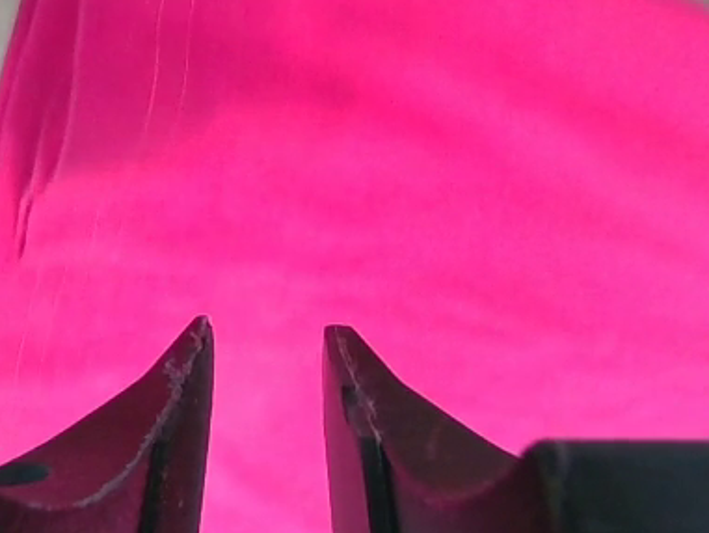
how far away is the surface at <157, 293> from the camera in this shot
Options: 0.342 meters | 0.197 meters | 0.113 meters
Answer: 0.197 meters
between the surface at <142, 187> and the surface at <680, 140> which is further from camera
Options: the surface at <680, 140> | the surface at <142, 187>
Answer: the surface at <680, 140>
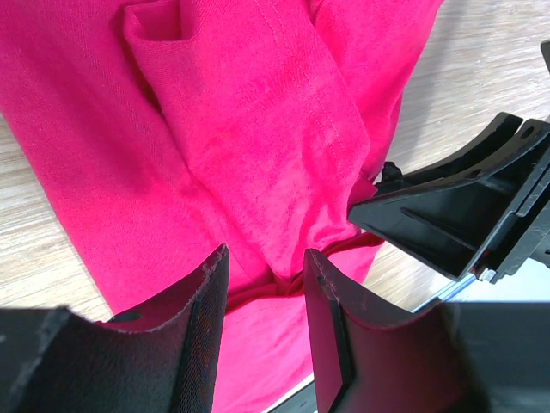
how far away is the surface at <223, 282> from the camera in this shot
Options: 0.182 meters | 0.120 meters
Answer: 0.120 meters
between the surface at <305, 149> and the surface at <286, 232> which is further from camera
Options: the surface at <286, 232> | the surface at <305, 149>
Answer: the surface at <286, 232>
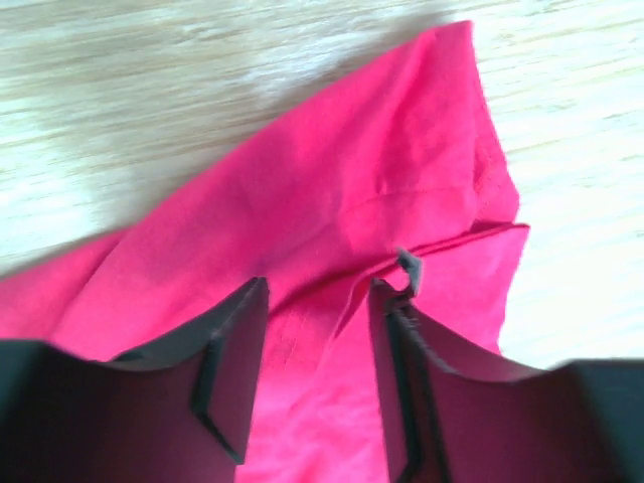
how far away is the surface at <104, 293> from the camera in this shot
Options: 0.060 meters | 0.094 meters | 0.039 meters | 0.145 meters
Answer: 0.145 meters
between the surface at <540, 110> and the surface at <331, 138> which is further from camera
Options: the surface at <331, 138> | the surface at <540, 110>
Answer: the surface at <540, 110>
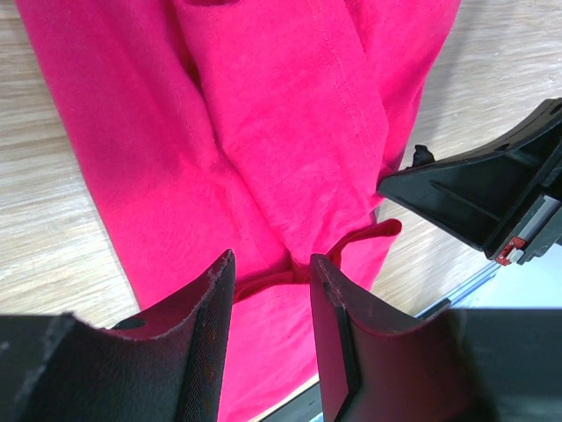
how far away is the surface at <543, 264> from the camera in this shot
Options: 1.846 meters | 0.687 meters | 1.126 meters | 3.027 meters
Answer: 0.687 meters
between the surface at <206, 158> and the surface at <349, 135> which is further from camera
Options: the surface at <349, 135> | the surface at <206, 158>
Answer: the surface at <349, 135>
